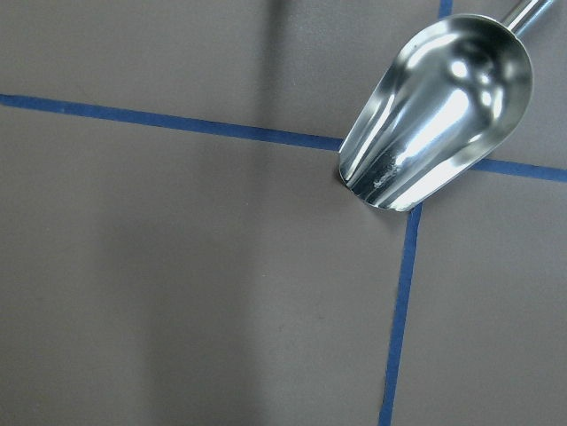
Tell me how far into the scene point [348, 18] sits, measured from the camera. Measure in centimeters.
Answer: 32.2 centimeters
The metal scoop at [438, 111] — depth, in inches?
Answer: 11.8 inches
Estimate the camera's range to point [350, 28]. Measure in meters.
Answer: 0.323 meters
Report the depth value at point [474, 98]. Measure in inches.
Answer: 11.7 inches
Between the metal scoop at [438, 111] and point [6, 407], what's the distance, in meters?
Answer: 0.413 meters
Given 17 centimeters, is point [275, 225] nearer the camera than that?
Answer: Nope
